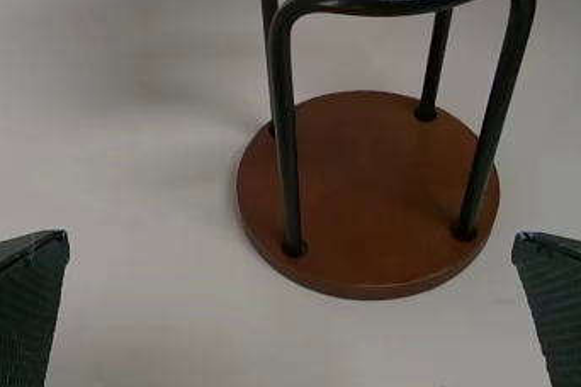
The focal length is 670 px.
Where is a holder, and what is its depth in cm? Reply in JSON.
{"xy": [388, 157], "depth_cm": 27.1}
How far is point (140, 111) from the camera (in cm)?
31.6
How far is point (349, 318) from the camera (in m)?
0.245
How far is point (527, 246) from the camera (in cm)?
10.2
